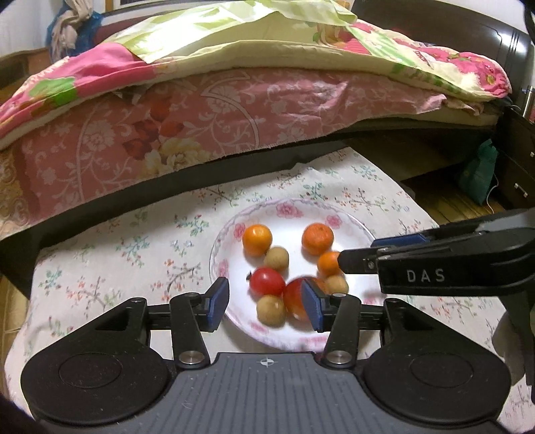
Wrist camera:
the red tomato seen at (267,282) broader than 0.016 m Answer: Yes.
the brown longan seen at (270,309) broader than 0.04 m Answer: No.
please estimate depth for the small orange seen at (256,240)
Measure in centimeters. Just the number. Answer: 25.4
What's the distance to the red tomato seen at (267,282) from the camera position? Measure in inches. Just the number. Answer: 8.9
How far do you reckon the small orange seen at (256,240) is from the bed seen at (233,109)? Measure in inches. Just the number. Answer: 6.8
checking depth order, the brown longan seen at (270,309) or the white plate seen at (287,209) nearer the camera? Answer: brown longan
